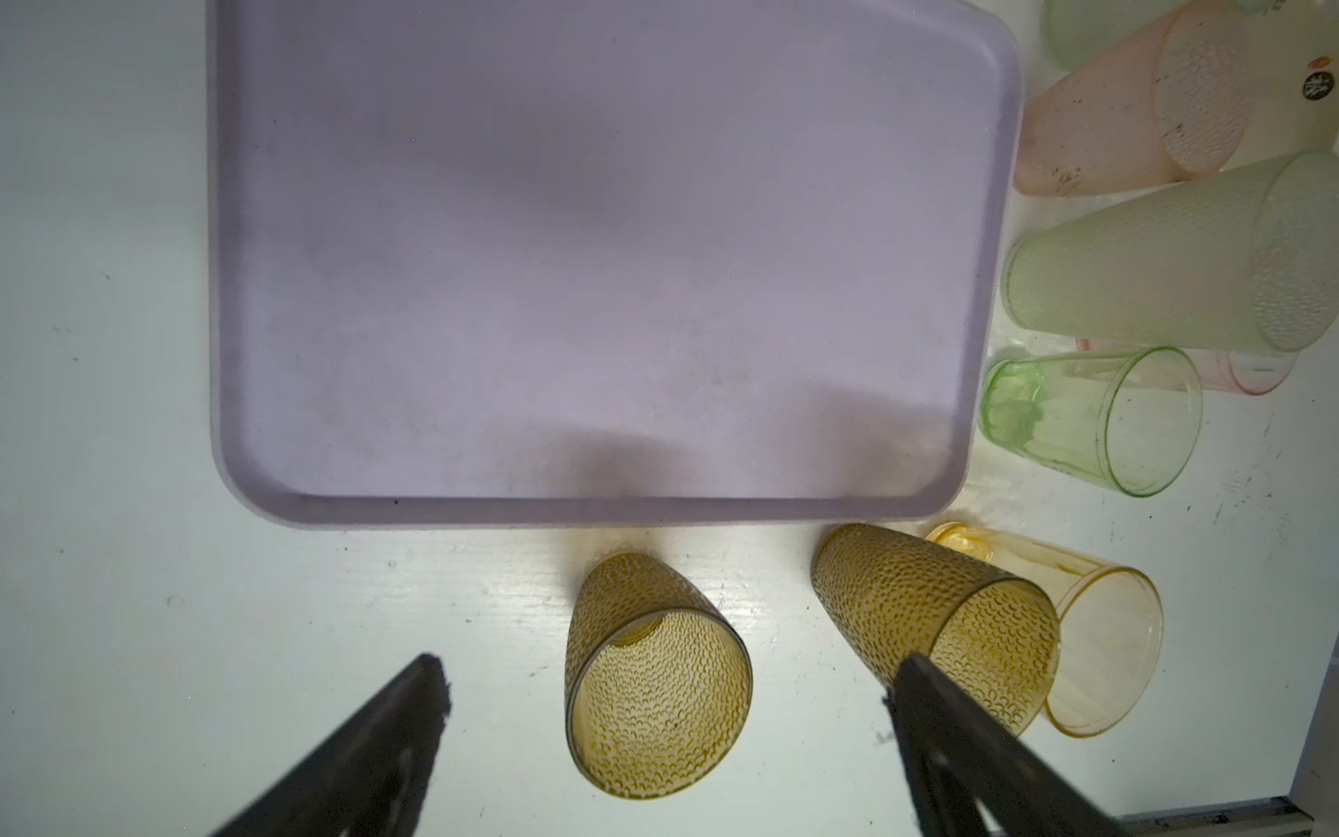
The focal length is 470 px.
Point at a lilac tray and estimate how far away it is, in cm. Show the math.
Location: (607, 245)
Endpoints: (213, 263), (996, 263)
Span in the image = 996 - 213 = 783 px
Real span: about 38.8 cm
Depth = focal length * real span / span in the image = 470 * 38.8 / 783 = 23.3 cm
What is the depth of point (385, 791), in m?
0.08
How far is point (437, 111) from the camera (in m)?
0.20
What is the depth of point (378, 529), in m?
0.20
